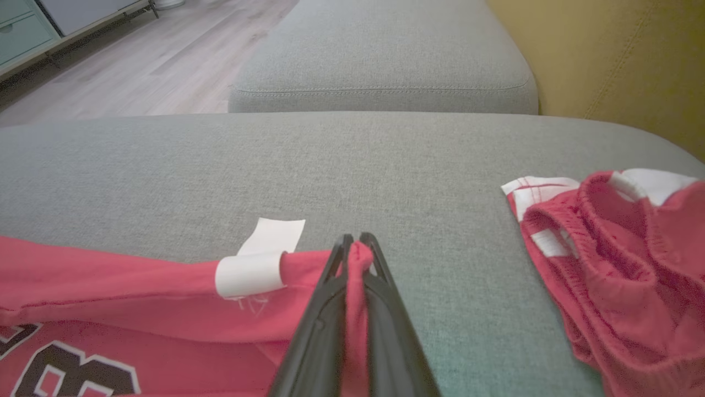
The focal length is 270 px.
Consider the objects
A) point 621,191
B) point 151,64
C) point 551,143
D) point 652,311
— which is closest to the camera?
point 652,311

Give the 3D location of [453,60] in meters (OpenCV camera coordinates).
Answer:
(0.162, -0.257, 0.432)

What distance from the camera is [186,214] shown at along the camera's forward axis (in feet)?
0.689

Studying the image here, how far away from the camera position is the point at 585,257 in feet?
0.430

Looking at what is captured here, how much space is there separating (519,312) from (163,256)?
23.2 centimetres

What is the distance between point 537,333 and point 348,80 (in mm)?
424

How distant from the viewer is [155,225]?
8.11 inches

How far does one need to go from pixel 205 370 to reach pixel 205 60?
5.928ft

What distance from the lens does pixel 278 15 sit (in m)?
1.957

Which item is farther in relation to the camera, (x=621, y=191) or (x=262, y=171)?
(x=262, y=171)

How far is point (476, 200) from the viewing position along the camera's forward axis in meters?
0.207

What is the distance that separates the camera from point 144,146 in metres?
0.290

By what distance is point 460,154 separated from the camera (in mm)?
248

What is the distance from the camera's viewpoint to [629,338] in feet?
0.394

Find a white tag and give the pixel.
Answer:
[259, 265]

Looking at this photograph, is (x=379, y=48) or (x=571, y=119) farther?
(x=379, y=48)

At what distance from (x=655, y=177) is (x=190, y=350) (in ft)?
0.970

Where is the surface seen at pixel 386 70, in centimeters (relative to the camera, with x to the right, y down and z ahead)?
(5.4, -24.2, 43.4)
